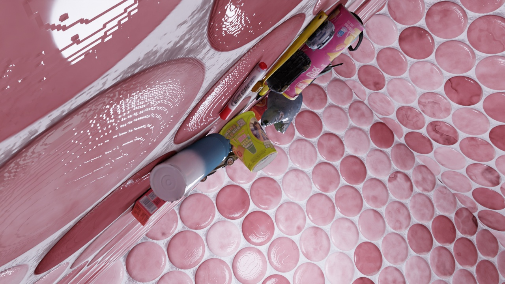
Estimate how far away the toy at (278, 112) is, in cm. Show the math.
Edges: (261, 125), (301, 93)
Real size parallel to the image plane ≈ 14.4 cm
Size in the image = √((301 − 261)² + (125 − 93)²) = 51 px
Focal length ≈ 360 px
Depth = focal length × real size ÷ size in the image = 360 × 14.4 ÷ 51 = 101.6 cm
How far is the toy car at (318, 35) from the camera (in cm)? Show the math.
Edges: (333, 24), (310, 48)
Real size parallel to the image plane ≈ 6.1 cm
Size in the image = √((333 − 310)² + (48 − 24)²) = 33 px
Depth = focal length × real size ÷ size in the image = 360 × 6.1 ÷ 33 = 66.5 cm
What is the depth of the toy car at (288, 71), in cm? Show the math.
Edges: (271, 89), (307, 55)
Real size parallel to the image plane ≈ 10.1 cm
Size in the image = √((307 − 271)² + (89 − 55)²) = 50 px
Depth = focal length × real size ÷ size in the image = 360 × 10.1 ÷ 50 = 72.7 cm
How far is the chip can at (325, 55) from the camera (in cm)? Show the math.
Edges: (283, 94), (358, 19)
Real size parallel to the image plane ≈ 22.5 cm
Size in the image = √((358 − 283)² + (94 − 19)²) = 106 px
Depth = focal length × real size ÷ size in the image = 360 × 22.5 ÷ 106 = 76.4 cm
